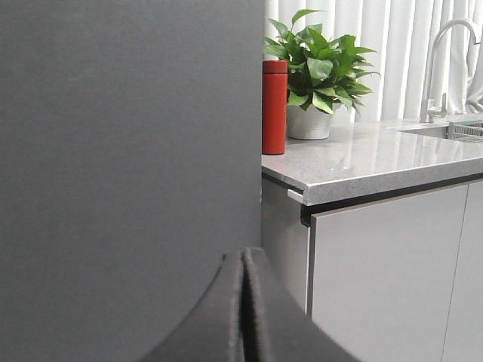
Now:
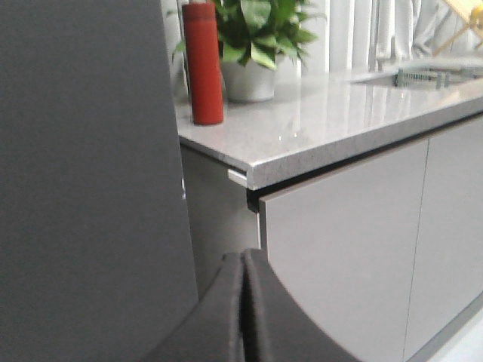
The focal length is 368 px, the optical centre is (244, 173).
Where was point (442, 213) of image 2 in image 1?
out of view
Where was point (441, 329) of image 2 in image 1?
out of view
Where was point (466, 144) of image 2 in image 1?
out of view
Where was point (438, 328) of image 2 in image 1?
out of view
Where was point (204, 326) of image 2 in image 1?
on the gripper
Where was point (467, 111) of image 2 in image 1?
out of view
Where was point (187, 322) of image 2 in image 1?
on the gripper
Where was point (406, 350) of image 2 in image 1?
out of view
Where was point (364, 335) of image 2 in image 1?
out of view
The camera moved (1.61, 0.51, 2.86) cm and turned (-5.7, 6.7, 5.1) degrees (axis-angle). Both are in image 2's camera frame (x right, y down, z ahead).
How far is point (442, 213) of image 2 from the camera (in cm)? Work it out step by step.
In image 1: out of view, so can't triangulate
Depth ≈ 97.2 cm
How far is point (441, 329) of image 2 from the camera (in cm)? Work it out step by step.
In image 1: out of view, so can't triangulate
Depth ≈ 116.9 cm
